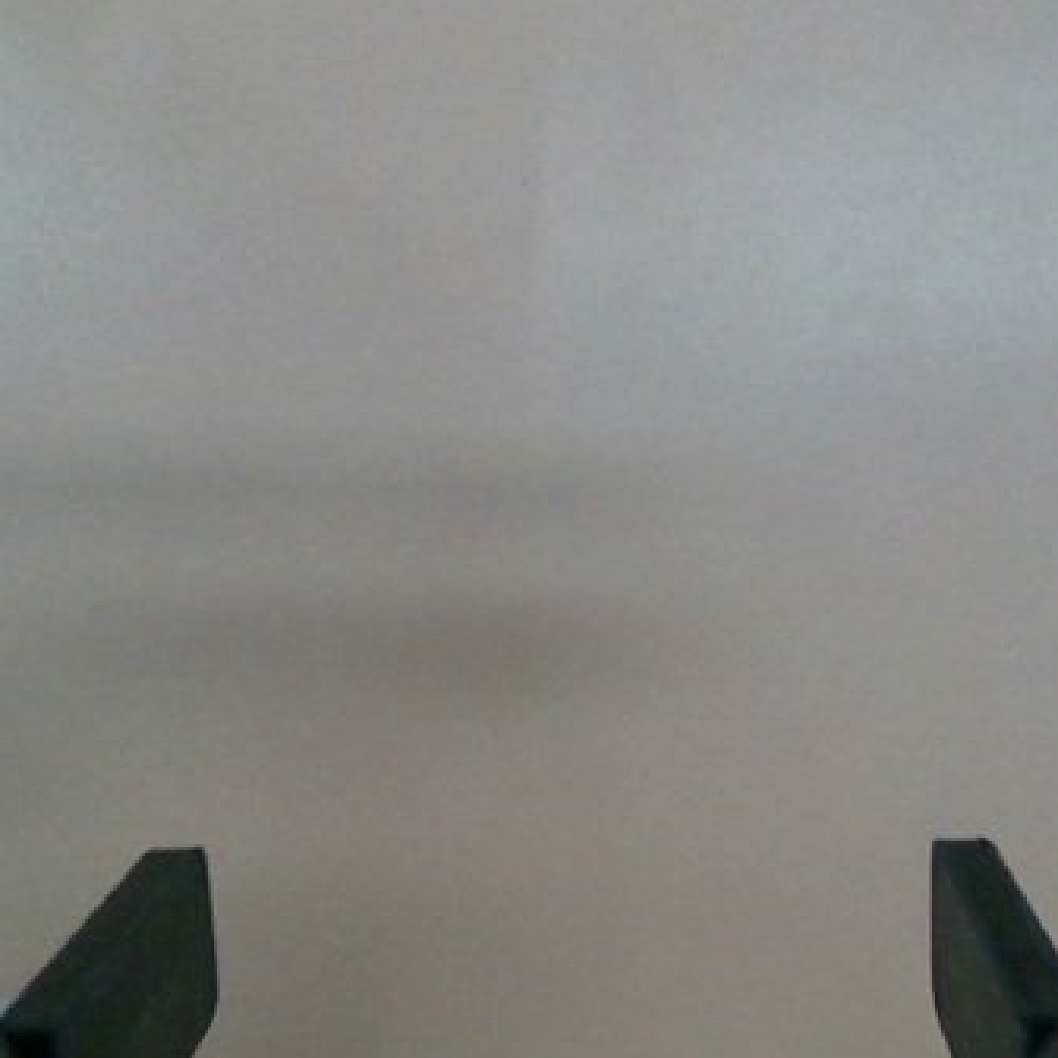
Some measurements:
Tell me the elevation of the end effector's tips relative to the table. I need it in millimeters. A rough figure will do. 479
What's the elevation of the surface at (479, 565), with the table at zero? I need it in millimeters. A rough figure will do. 0
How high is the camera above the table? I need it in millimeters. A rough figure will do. 638
